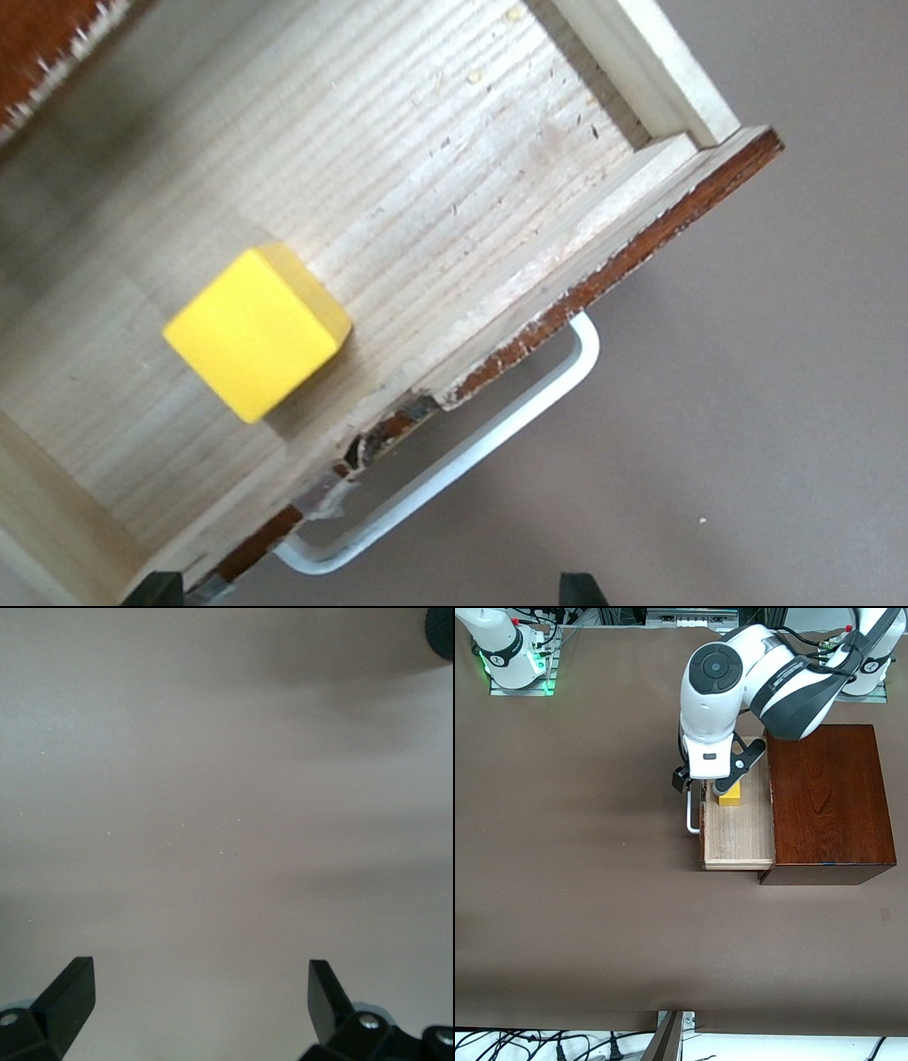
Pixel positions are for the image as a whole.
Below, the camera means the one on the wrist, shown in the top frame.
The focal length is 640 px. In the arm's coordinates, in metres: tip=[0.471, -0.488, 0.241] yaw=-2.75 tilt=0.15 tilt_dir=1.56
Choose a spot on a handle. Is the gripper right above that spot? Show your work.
Handle: at (459, 458)
Going straight down, the gripper lands at: (421, 363)
Offset right in the image ≈ 0.023 m
Offset up in the image ≈ -0.007 m
Image right, in the arm's axes = (cos(yaw), sin(yaw)) = (cos(-2.75), sin(-2.75)) = (-0.924, -0.382)
Image up, in the arm's axes = (-sin(yaw), cos(yaw)) = (0.382, -0.924)
Move = offset right · image right + offset up · image up = 0.023 · (-0.924, -0.382) + (-0.007) · (0.382, -0.924) = (-0.024, -0.002) m
Goal = tip + move = (0.471, -0.488) + (-0.024, -0.002) = (0.447, -0.490) m
Distance to move = √((-0.024)² + (-0.002)²) = 0.024 m
Lined up (within 0.02 m)? 0.024 ≥ 0.02, so no
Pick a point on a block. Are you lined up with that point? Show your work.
Block: at (257, 333)
Going straight down, the gripper lands at: (421, 363)
Offset right in the image ≈ -0.052 m
Offset up in the image ≈ 0.053 m
Image right, in the arm's axes = (cos(yaw), sin(yaw)) = (cos(-2.75), sin(-2.75)) = (-0.924, -0.382)
Image up, in the arm's axes = (-sin(yaw), cos(yaw)) = (0.382, -0.924)
Move = offset right · image right + offset up · image up = -0.052 · (-0.924, -0.382) + 0.053 · (0.382, -0.924) = (0.068, -0.029) m
Goal = tip + move = (0.471, -0.488) + (0.068, -0.029) = (0.539, -0.517) m
Distance to move = √(0.068² + (-0.029)²) = 0.074 m
Lined up (within 0.02 m)? 0.074 ≥ 0.02, so no
